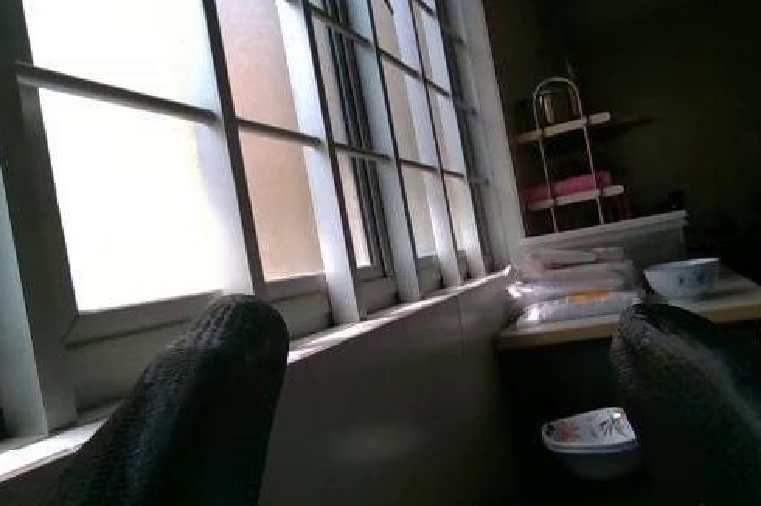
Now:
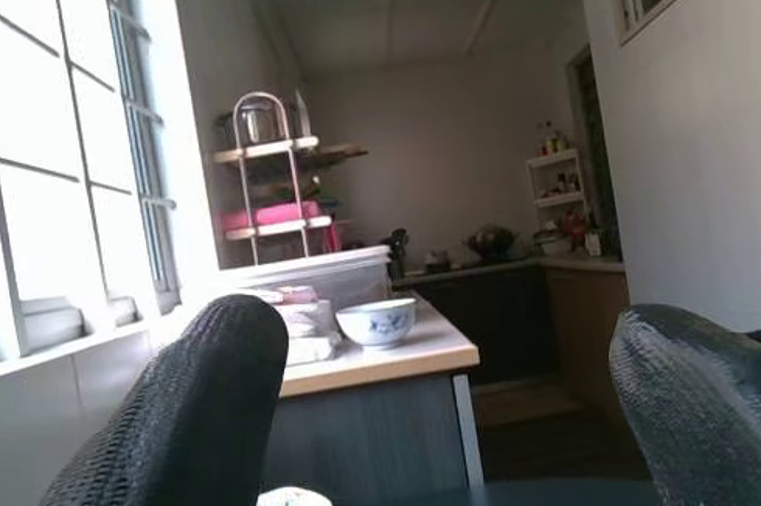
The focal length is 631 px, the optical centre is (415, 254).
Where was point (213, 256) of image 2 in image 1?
[520, 225]
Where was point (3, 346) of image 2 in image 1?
[411, 291]
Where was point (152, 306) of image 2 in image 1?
[481, 266]
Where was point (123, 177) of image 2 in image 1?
[459, 164]
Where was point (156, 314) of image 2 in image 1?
[483, 272]
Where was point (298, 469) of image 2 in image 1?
[616, 397]
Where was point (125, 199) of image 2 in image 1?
[460, 181]
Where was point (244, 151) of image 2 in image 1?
[543, 131]
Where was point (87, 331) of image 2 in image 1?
[444, 283]
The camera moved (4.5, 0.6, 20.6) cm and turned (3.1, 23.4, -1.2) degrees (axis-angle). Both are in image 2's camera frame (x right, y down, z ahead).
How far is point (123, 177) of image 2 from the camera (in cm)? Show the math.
In image 1: (459, 164)
Lens distortion: small
Corrected for the turn = (459, 164) rotated by (-3.1, -23.4, 1.2) degrees = (195, 193)
Shift in x = 195 − 123 = 72 px
Pixels from centre = 195 − 415 = -220 px
Depth = (focal length × move right − pixels from centre × move ahead) / shift = (631 × 4.5 − (-220) × 20.6) / 72 = (2839.5 − (-4532)) / 72 = 7371.5 / 72 = 102.4 cm
